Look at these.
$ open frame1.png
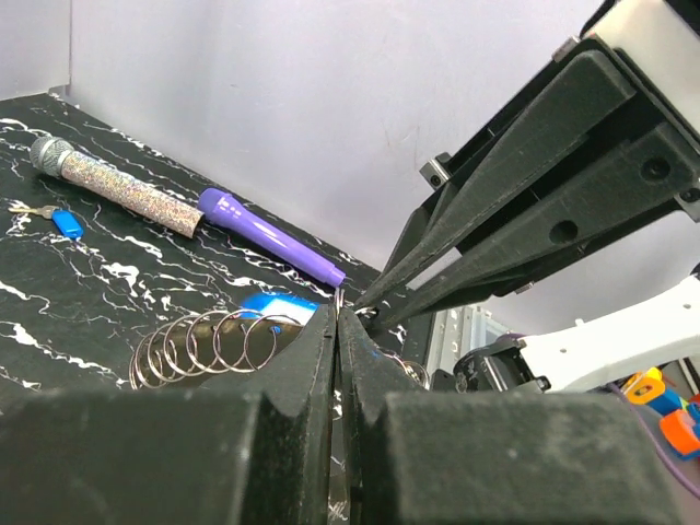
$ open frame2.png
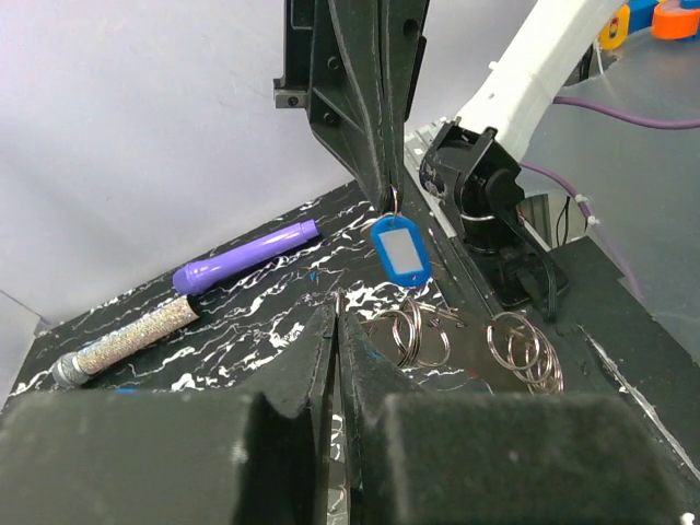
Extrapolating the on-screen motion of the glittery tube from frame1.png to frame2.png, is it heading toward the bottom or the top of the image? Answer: the bottom
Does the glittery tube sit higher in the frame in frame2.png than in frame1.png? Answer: no
